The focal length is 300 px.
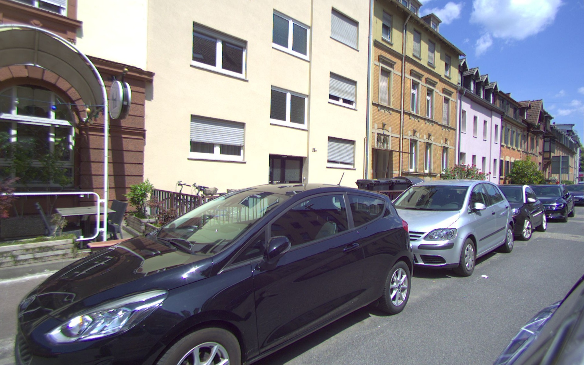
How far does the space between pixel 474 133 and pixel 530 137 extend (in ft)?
62.1

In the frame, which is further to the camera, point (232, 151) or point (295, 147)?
point (295, 147)

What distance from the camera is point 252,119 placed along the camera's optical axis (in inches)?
415

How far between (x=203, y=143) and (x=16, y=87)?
4.59 m

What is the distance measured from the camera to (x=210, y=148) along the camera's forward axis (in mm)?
9987

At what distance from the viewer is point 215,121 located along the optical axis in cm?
978

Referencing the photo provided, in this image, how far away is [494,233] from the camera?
19.1ft

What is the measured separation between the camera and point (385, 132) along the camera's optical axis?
1597 centimetres

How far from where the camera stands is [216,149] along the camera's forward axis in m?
9.87

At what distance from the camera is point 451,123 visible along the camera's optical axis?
21275 mm

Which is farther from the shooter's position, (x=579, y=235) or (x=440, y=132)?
(x=440, y=132)

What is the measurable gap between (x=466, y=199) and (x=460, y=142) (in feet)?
64.3

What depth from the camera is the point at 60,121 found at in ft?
23.7

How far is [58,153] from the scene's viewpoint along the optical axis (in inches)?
263

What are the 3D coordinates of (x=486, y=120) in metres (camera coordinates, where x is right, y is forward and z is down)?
(17.55, 26.69, -4.99)

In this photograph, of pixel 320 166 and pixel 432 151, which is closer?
pixel 320 166

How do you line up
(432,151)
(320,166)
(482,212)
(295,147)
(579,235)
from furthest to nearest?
(432,151) → (320,166) → (295,147) → (579,235) → (482,212)

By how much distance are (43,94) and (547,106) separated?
54161mm

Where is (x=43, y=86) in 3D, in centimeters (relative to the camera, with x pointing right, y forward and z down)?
(-564, 695, -205)

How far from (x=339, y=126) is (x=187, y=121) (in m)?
6.99

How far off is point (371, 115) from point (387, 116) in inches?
60.5

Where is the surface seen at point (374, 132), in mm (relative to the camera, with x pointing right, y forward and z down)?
(4395, 15303, -2267)

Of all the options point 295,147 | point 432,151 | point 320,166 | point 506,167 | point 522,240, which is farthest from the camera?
point 506,167
